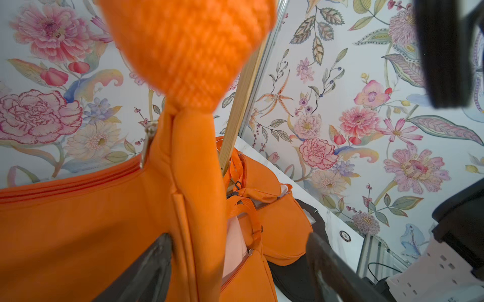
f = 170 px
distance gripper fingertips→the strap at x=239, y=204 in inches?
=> 15.3
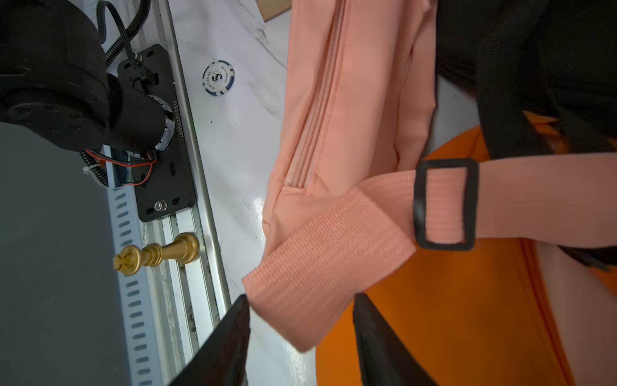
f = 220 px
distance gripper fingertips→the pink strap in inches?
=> 4.4
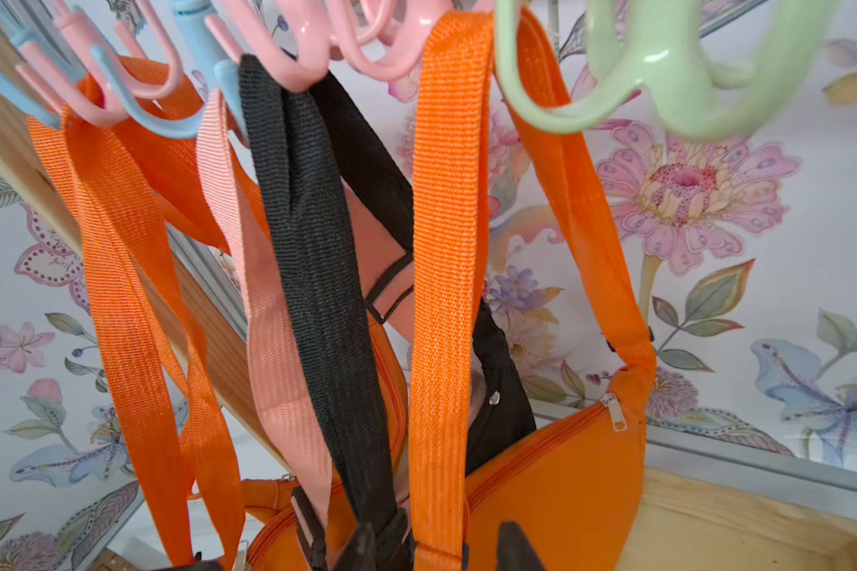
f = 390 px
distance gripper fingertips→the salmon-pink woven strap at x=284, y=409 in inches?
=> 5.6
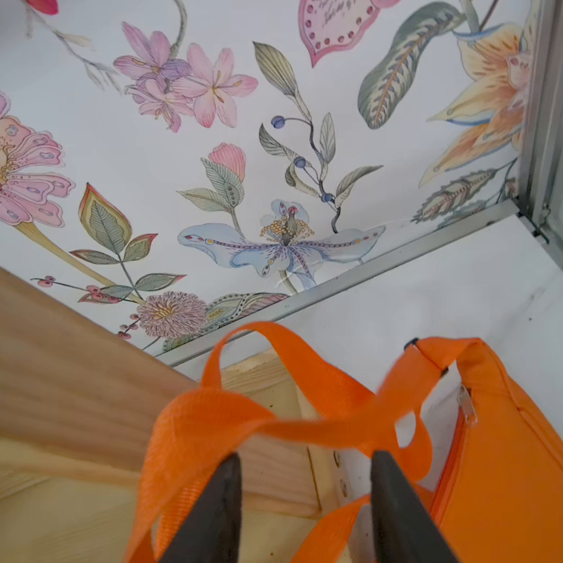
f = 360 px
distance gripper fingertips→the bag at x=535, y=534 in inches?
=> 10.2
